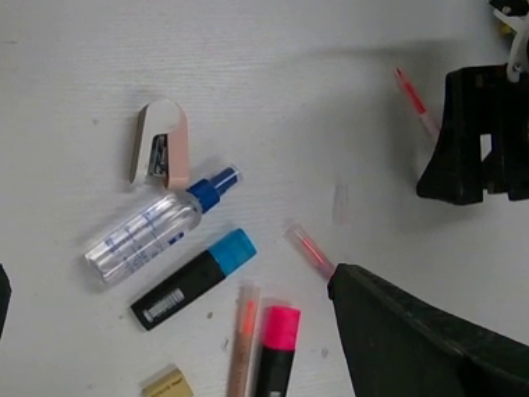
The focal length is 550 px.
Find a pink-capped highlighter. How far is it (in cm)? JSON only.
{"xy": [284, 319], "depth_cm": 43.5}
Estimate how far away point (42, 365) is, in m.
0.40
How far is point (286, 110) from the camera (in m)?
0.45
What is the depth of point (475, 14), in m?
0.50
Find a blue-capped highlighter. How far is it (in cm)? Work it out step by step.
Pixel: (219, 262)
Opposite edges: (138, 319), (249, 240)
Size in the image = √((249 - 138)² + (319 - 240)²) = 136 px
Real size ≈ 10.4 cm
Distance = focal length × real size / size in the image = 550 × 10.4 / 136 = 42.1 cm
